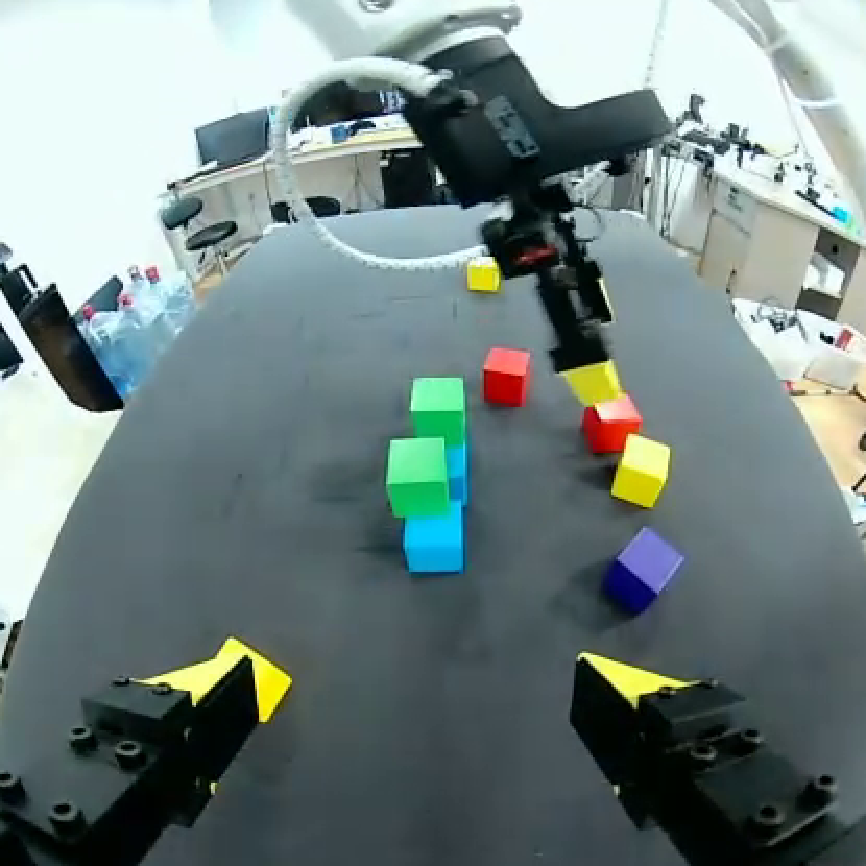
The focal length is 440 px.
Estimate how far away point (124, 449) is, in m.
0.354
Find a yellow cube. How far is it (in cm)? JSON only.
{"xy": [645, 464], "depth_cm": 24.1}
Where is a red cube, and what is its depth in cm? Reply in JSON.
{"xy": [506, 366], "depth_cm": 30.7}
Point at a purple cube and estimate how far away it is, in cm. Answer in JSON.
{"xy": [650, 562], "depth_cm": 20.4}
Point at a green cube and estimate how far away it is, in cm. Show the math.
Pixel: (418, 460)
Edges: (417, 439), (417, 516)
Span in pixels = 516 - 439 = 77 px
Actual span: about 4.0 cm
Depth = focal length * actual span / span in pixels = 440 * 4.0 / 77 = 22.9 cm
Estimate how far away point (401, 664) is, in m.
0.220
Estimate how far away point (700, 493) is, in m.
0.258
